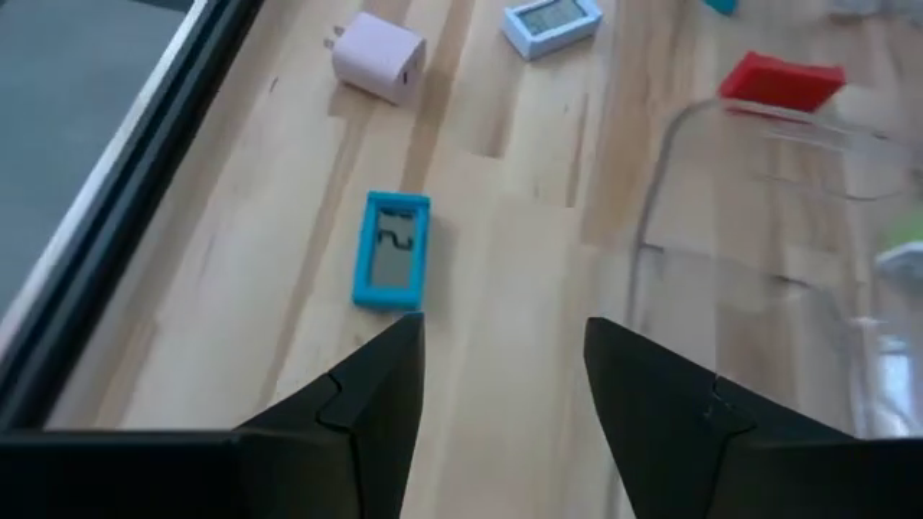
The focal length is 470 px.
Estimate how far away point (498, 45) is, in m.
0.330
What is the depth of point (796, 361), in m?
0.263
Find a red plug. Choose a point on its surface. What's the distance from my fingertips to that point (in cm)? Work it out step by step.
Where the fingertips would meet: at (507, 344), depth ≈ 11.0 cm
Red plug: at (770, 81), depth ≈ 30.7 cm
Forward = object depth − fingertip depth = 30.7 − 11.0 = 19.7 cm
Right of the fingertips ≈ 19.4 cm
Down from the fingertips ≈ -14.0 cm
Distance = √(forward² + right² + down²) = √(19.7² + 19.4² + (-14.0)²) = 31.0 cm
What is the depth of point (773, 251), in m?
0.288
